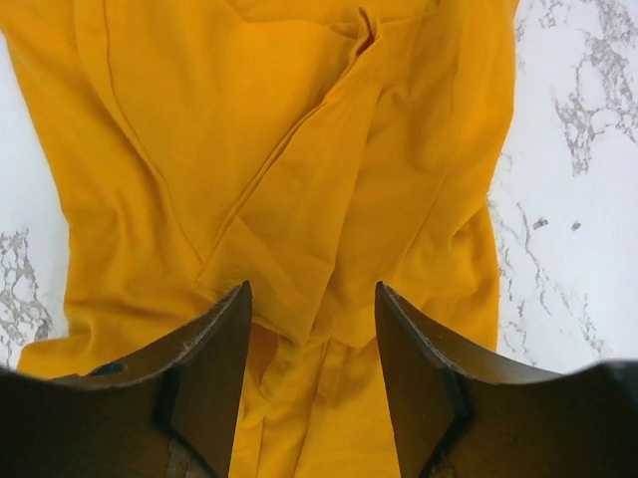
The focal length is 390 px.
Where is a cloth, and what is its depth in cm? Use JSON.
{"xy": [300, 148], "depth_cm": 17.9}
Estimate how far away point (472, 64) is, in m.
0.19
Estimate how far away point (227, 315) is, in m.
0.11
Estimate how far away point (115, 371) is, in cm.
7.1
